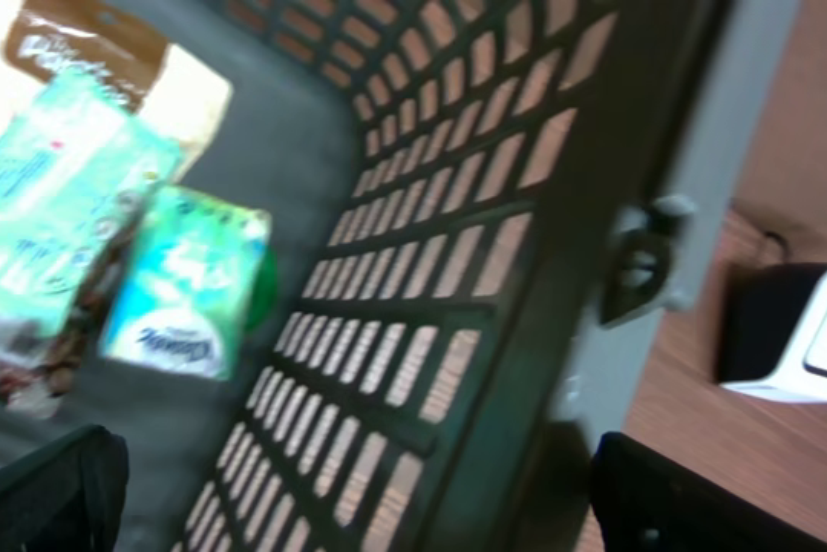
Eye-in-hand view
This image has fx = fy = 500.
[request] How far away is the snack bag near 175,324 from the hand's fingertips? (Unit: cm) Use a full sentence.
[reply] Measured from the fingertips, the snack bag near 175,324 is 12.8 centimetres away.
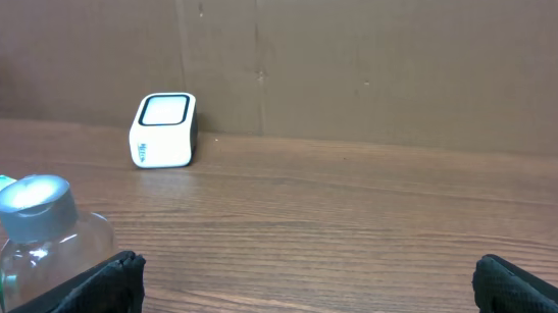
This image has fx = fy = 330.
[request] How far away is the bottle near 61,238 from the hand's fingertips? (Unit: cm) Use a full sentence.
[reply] Measured from the fingertips, the bottle near 61,238 is 16.2 centimetres away.
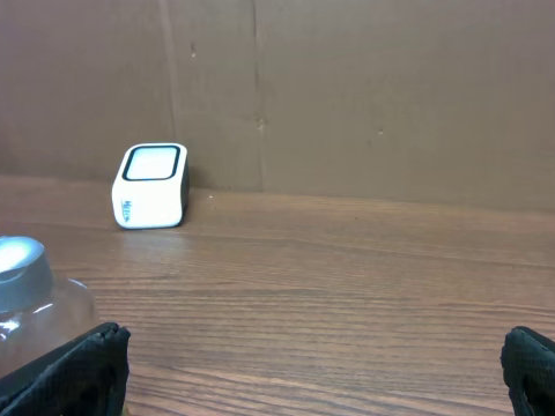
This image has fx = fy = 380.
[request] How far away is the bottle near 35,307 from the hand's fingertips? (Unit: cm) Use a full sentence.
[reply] Measured from the fingertips, the bottle near 35,307 is 16.2 centimetres away.
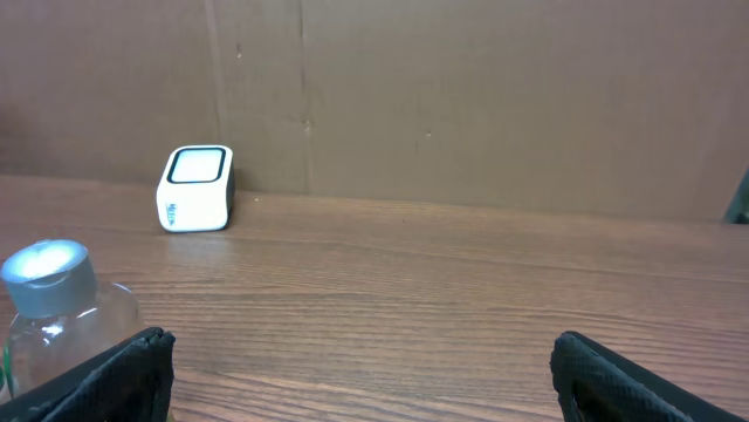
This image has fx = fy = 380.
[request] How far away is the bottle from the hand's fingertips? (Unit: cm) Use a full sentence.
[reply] Measured from the fingertips, the bottle is 16.2 centimetres away.
